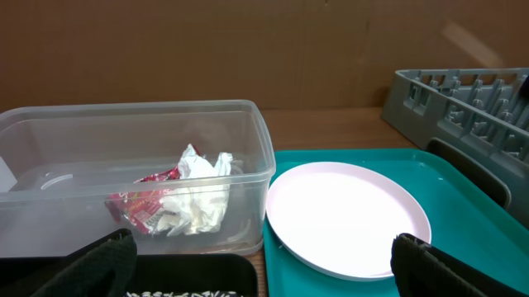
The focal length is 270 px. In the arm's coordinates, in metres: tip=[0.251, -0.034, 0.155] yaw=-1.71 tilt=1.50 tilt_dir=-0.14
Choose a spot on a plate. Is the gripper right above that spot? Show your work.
Plate: at (340, 209)
Going straight down, the gripper lands: below the image
Error right in the image ~ 0.101 m
Error up in the image ~ 0.186 m
Image right, in the arm's axes = (cos(yaw), sin(yaw)) = (cos(-1.71), sin(-1.71)) = (-0.139, -0.990)
Image up, in the arm's axes = (-sin(yaw), cos(yaw)) = (0.990, -0.139)
Move = error right * image right + error up * image up = 0.101 * (-0.139, -0.990) + 0.186 * (0.990, -0.139) = (0.170, -0.126) m
Goal = tip + move = (0.251, -0.034) + (0.170, -0.126) = (0.421, -0.160) m
Length of the move = sqrt(0.170**2 + (-0.126)**2) = 0.212 m
Lined up (within 0.02 m)? 0.212 >= 0.02, so no
